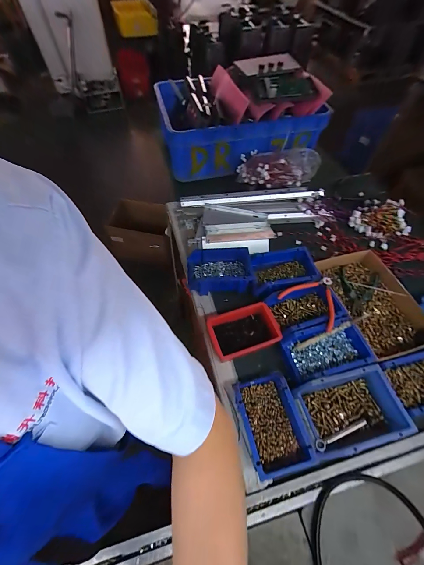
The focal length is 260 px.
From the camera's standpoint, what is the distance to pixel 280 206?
83.3 centimetres

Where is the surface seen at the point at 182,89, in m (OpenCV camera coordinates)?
(-0.123, -0.804, 1.081)

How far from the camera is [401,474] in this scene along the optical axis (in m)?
0.492

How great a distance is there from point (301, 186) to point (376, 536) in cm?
87.8

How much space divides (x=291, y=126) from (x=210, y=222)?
20.87 inches

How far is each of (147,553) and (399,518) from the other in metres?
0.432

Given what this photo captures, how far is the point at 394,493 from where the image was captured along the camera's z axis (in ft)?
1.512

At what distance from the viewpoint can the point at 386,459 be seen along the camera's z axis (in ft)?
1.662

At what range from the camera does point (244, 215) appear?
2.354ft

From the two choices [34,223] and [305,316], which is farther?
[305,316]

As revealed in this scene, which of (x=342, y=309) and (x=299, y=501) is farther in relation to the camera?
(x=342, y=309)

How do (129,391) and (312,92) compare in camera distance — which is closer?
(129,391)

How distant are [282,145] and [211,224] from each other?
1.682ft

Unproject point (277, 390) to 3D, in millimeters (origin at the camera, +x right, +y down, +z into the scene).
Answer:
(131, 218, 524)

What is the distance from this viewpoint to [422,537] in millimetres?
427

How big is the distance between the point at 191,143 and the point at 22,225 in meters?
0.925

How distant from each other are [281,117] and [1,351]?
1.039 meters

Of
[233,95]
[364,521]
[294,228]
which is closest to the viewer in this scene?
[364,521]

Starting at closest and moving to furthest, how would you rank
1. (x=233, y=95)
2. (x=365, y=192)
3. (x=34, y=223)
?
(x=34, y=223) < (x=365, y=192) < (x=233, y=95)

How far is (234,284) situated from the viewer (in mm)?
636

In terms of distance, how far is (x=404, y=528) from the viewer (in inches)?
17.28

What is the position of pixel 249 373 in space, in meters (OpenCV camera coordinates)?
(0.082, 0.202, 0.577)

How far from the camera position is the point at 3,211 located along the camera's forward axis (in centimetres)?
12.8
